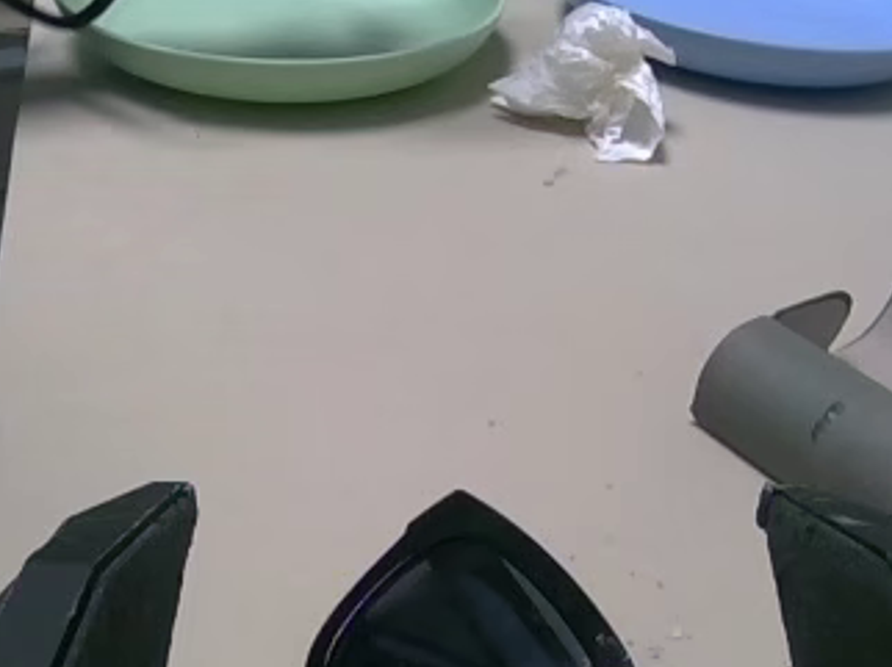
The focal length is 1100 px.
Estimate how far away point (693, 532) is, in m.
0.25
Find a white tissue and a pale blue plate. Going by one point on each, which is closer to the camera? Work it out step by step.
White tissue: at (594, 76), depth ≈ 40.0 cm
Pale blue plate: at (754, 1), depth ≈ 53.2 cm
Depths: 40.0 < 53.2
Answer: white tissue
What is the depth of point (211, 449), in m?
0.26
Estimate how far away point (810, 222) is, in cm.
37.1
